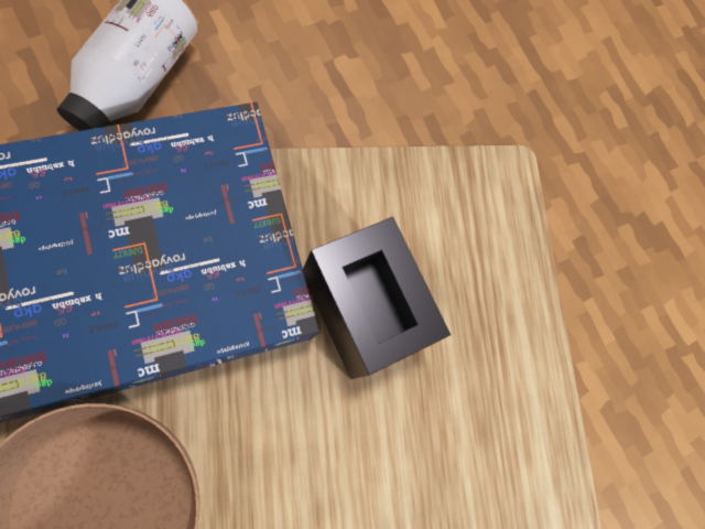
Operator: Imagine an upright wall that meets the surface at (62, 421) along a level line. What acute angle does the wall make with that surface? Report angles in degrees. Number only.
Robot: 10
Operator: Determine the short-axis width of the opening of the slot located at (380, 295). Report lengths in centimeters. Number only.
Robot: 2.8
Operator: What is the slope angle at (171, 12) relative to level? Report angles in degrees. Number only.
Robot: 35
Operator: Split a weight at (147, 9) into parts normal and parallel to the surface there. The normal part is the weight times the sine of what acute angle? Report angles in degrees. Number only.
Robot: 84
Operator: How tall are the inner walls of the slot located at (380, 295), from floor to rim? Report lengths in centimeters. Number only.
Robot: 2.7
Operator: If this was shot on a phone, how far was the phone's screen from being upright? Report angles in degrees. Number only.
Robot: 73
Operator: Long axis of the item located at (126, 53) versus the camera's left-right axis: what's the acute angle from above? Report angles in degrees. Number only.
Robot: 62
